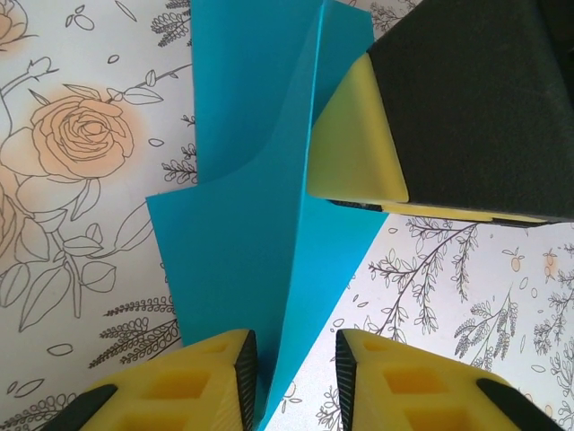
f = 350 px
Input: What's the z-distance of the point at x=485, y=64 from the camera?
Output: 0.067 meters
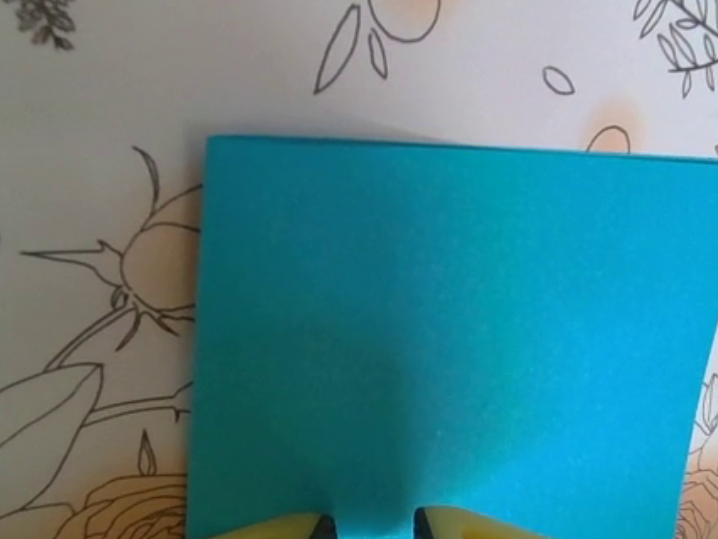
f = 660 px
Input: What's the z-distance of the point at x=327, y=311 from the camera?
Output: 0.080 meters
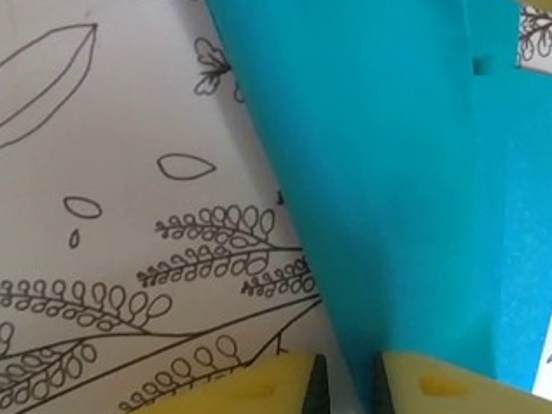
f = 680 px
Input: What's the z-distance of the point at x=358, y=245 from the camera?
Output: 0.094 meters
